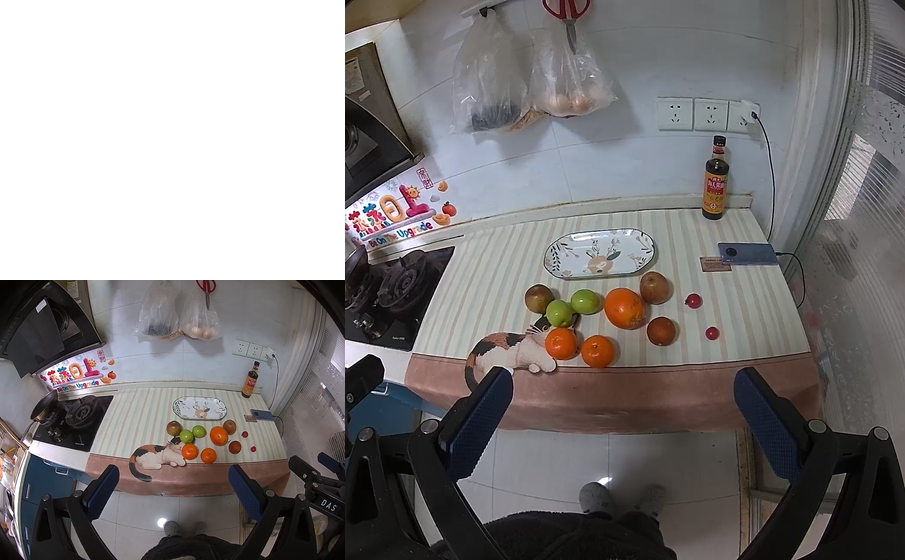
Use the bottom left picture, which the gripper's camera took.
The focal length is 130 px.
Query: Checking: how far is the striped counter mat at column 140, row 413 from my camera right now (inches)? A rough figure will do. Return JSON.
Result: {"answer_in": 26}
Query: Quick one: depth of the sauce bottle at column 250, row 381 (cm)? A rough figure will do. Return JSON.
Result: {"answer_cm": 64}
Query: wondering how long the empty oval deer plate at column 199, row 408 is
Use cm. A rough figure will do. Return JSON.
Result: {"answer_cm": 28}
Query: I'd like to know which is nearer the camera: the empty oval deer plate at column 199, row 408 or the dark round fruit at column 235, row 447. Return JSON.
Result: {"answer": "dark round fruit"}
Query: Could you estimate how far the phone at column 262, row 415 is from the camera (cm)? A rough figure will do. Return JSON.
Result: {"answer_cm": 64}
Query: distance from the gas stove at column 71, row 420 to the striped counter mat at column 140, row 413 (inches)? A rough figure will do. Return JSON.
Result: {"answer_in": 17}
